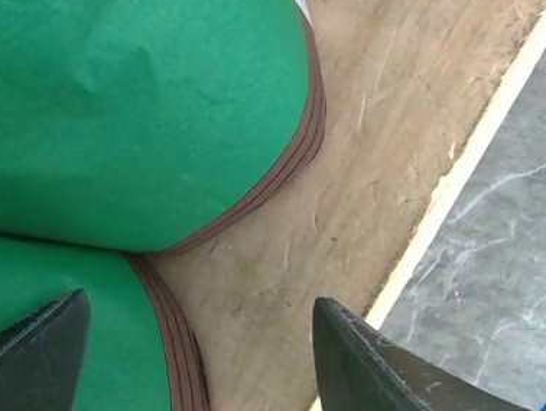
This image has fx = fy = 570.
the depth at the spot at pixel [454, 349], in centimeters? 35.2cm
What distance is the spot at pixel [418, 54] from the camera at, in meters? 0.166m
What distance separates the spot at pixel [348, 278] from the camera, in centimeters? 16.5cm
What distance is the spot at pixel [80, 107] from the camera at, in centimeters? 11.0cm
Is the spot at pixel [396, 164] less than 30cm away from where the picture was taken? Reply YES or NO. YES
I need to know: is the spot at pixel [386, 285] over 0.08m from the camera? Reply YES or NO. YES
